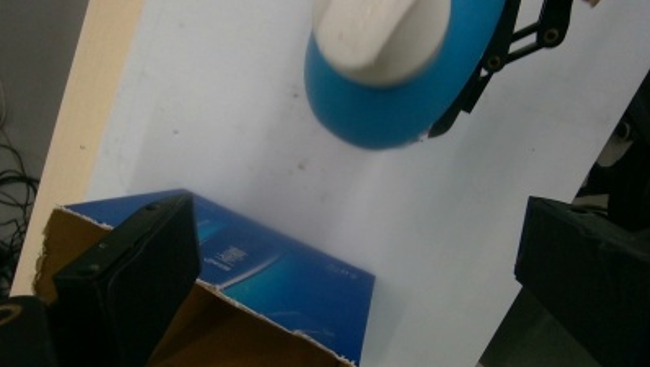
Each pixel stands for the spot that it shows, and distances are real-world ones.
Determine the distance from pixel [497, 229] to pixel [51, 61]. It's about 1.481 meters.
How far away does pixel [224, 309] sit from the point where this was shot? Roughly 0.376 meters.
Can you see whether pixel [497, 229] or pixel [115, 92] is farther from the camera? It would be pixel [115, 92].
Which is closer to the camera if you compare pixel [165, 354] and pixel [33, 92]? Pixel [165, 354], by the look of it.
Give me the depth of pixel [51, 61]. About 1.205 meters from the camera.
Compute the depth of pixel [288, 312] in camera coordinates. It's roughly 0.251 meters from the lens.
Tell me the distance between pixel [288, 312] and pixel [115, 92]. 0.352 meters or so.
